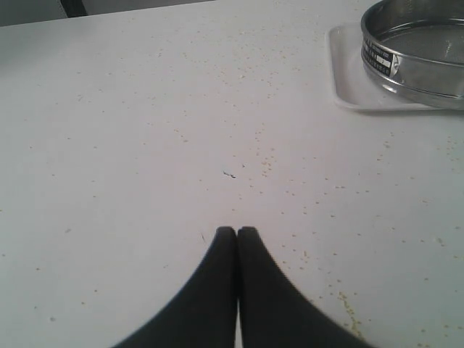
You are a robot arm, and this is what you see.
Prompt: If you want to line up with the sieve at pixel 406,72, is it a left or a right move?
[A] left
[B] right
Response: [B] right

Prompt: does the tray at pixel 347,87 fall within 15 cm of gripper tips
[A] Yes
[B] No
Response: [B] No

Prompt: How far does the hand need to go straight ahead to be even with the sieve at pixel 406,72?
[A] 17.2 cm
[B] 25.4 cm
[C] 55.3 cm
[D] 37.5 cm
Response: [B] 25.4 cm

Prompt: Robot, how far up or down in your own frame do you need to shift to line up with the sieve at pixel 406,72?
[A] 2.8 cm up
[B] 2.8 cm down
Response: [A] 2.8 cm up

